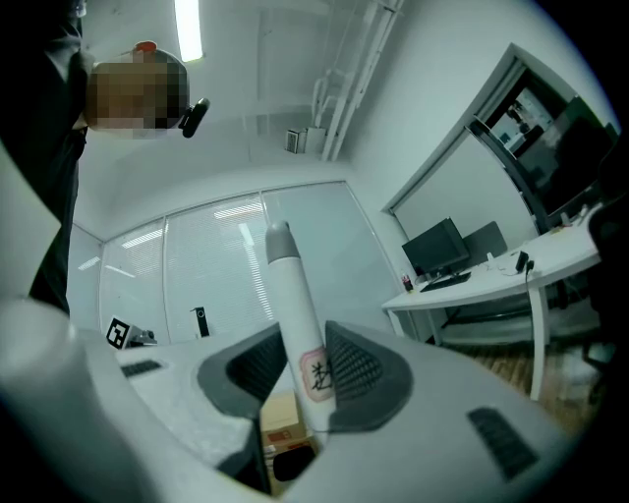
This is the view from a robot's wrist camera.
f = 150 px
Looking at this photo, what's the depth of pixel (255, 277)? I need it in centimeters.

125.8 cm

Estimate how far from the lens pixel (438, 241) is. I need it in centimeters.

103.2 cm

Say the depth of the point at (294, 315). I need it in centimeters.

8.5 cm

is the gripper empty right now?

no, it's holding a white cylindrical object with a grey tip.

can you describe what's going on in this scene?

a gripper with dark ridged jaws is holding a white, marker-like object in a white-walled office with frosted glass panels. there's a desk with a monitor on the right, and a person in dark clothes with a blurred face at the upper left. a cardboard box is visible below the jaws.

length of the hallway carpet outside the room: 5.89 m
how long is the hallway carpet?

the hallway carpet is 5.89 m long.

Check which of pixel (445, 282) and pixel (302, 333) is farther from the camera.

pixel (445, 282)

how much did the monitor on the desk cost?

can't tell from the photo.

